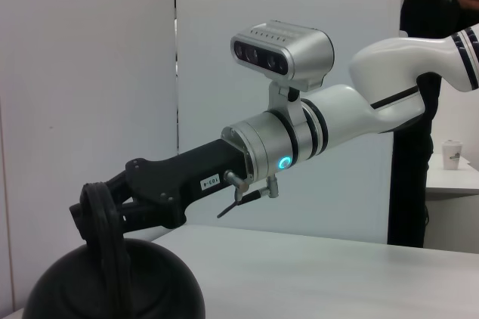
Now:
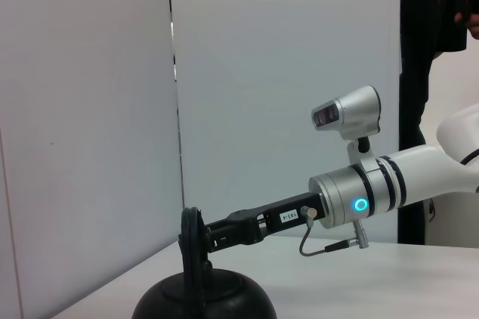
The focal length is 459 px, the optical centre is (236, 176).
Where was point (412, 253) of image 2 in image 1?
[400, 254]
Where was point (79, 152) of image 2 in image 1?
[77, 137]
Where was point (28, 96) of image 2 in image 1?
[29, 79]
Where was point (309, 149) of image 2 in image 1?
hidden
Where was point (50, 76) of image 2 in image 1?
[52, 61]
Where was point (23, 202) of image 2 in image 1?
[20, 183]
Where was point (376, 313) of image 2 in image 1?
[360, 307]
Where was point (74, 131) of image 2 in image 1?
[73, 117]
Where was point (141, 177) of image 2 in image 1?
hidden
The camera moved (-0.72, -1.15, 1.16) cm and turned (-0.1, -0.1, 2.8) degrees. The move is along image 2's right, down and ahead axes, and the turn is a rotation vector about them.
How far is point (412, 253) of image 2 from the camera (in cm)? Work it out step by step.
Match in image 1: (400, 254)
Lens distortion: small
Corrected for the turn = (400, 254) rotated by (0.1, 0.1, -2.8) degrees = (404, 245)
Shift in x = 404 - 412 = -8 px, too small to triangulate
Depth by eye ≈ 73.5 cm
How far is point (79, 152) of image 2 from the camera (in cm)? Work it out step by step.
Match in image 1: (77, 137)
Lens distortion: small
Corrected for the turn = (77, 137) rotated by (0.1, 0.1, -2.8) degrees = (76, 144)
Shift in y = 144 - 152 = -8 px, too small to triangulate
Depth by eye ≈ 63.1 cm
